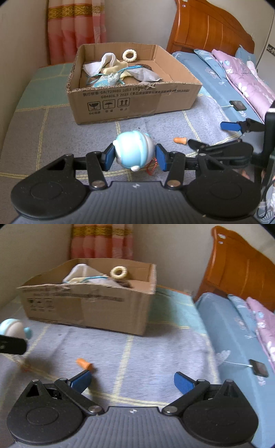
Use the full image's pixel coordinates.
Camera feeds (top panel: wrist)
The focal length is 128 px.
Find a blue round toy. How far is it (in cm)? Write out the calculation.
Position in the image: (132, 151)
Opposite edges: (115, 154), (154, 146)
Size in pixels = √((154 − 115)² + (154 − 146)²) = 40 px
Physical size ≈ 4.2 cm
Distance = focal length × physical size / size in pixels = 128 × 4.2 / 40 = 13.4 cm
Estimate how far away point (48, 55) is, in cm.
50.3
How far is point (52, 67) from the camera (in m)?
0.342
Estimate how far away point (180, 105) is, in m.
0.267
